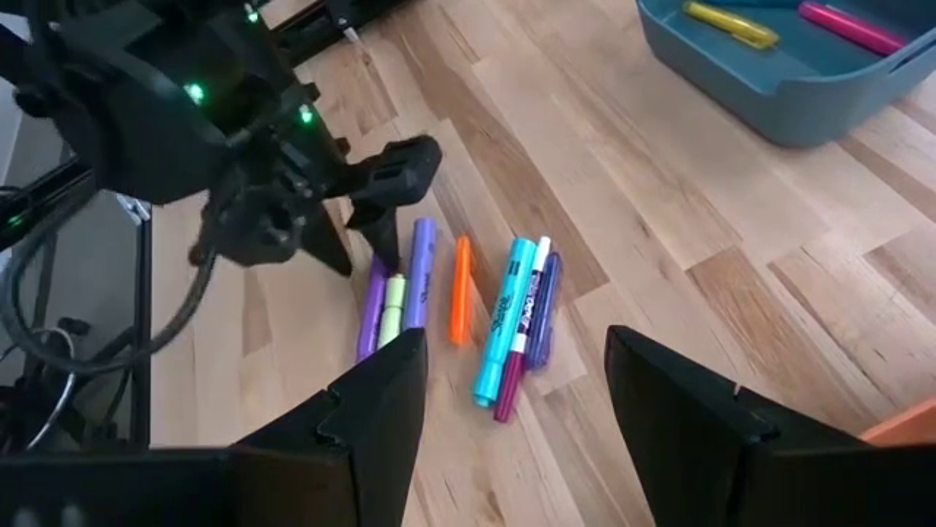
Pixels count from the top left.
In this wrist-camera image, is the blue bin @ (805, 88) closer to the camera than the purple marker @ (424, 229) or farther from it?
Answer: closer
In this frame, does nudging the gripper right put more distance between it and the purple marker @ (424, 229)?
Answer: yes
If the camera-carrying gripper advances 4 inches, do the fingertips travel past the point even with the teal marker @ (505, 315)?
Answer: no
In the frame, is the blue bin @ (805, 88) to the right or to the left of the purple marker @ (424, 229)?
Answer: right
